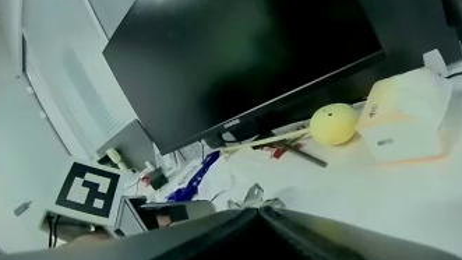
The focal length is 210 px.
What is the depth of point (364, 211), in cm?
20.9
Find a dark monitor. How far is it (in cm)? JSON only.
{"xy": [239, 16], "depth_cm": 33.6}
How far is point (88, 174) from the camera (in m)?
0.170
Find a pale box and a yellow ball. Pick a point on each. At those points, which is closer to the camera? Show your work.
Pale box: at (405, 118), depth ≈ 20.3 cm
Yellow ball: at (334, 123), depth ≈ 33.2 cm
Comparison: 20.3 < 33.2
Closer: pale box
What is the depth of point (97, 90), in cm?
103.1
